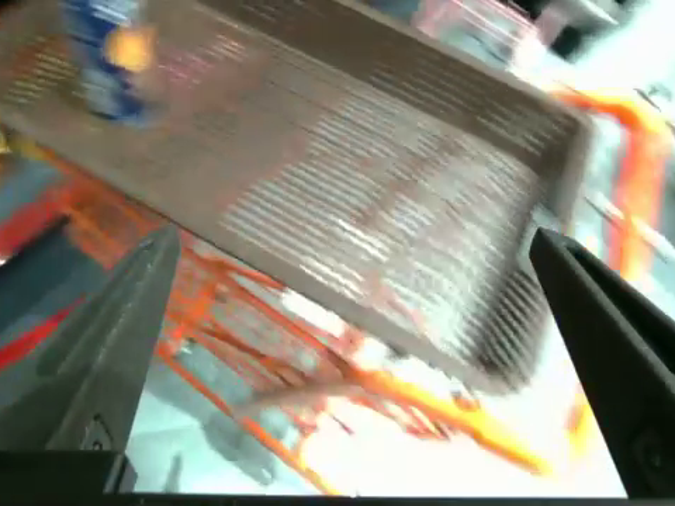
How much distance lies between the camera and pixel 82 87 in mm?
438

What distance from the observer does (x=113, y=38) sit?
35.8 cm

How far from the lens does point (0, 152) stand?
62.3 cm

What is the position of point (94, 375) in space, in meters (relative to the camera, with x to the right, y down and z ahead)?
(-0.040, 0.020, 0.074)

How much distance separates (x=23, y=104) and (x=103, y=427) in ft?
1.484

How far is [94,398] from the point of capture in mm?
74

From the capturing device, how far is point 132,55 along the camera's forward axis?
0.380 meters

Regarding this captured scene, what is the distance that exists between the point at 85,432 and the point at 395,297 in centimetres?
35.7

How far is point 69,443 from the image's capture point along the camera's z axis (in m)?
0.066

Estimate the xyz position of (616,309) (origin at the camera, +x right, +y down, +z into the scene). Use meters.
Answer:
(0.055, 0.011, 0.091)

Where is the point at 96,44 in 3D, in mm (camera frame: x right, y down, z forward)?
(-193, -167, 359)

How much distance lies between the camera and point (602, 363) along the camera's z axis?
0.092 meters

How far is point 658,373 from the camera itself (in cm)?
7.7

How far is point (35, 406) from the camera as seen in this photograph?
66 mm

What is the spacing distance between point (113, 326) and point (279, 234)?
34.2 centimetres
